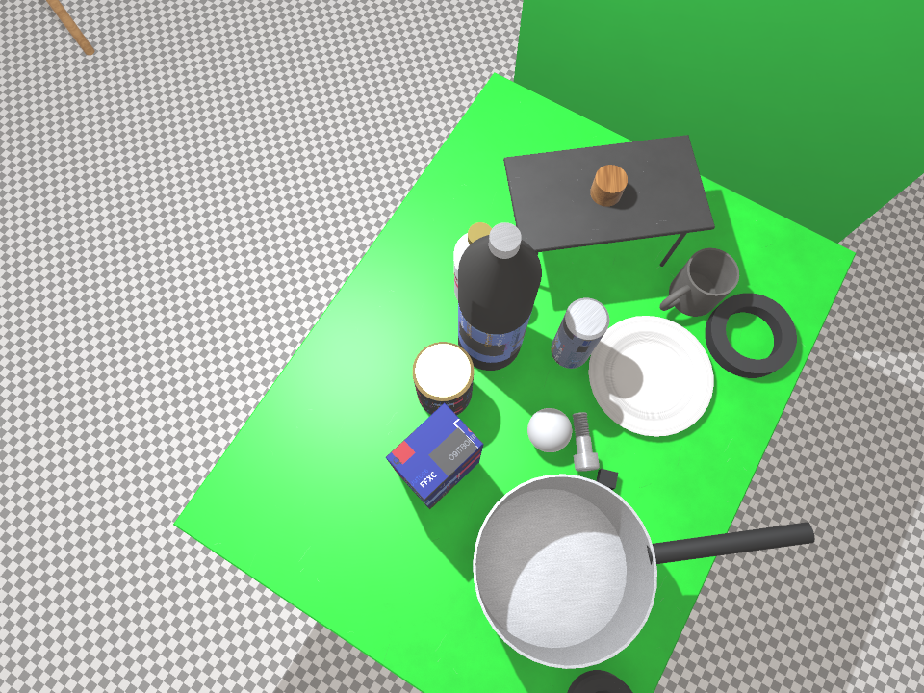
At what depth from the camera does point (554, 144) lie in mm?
1008

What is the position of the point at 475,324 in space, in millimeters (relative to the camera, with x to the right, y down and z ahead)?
(16, -24, 741)

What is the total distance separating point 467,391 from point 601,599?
0.305 meters

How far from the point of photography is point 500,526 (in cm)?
83.4

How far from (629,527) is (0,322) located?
1.659 metres

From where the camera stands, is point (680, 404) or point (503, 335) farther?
point (680, 404)

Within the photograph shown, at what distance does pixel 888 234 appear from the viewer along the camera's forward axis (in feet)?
5.791

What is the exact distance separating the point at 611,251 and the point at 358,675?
42.26 inches

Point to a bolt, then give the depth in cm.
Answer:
(583, 445), 84.5 cm

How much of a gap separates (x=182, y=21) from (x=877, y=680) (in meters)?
2.483

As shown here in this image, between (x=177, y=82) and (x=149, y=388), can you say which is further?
(x=177, y=82)

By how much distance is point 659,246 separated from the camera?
3.142 ft

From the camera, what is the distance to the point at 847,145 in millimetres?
936

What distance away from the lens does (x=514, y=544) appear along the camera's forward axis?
82.8 centimetres

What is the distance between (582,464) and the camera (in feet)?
2.735

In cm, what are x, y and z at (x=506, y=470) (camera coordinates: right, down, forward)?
(5.8, 16.1, 85.9)

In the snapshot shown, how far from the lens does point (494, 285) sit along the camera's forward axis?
0.656 meters

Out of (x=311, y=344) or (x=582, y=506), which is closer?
(x=582, y=506)
